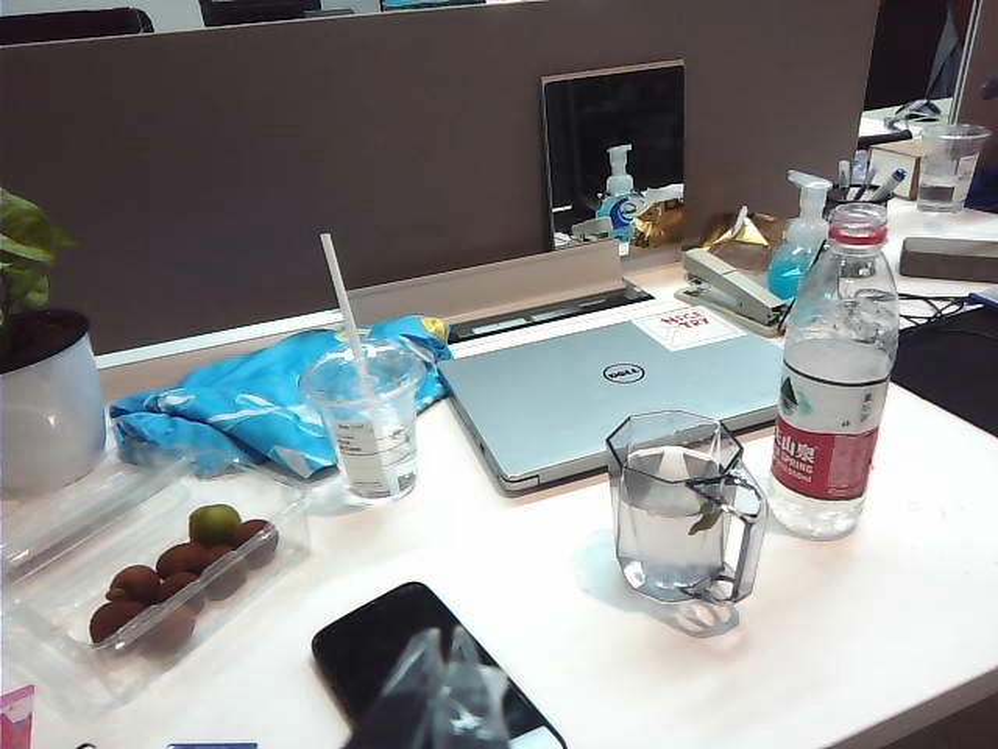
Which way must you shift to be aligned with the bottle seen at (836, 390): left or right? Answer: right
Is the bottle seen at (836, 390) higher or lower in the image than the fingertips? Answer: higher
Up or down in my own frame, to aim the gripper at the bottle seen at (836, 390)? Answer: down
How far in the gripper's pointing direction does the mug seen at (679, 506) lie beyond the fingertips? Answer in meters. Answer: 0.259 m
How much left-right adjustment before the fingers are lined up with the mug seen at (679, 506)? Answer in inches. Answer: 4.1 in to the right
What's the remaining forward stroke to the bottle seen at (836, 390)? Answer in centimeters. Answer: 31.9 cm
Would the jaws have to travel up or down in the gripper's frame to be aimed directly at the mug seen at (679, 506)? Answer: down
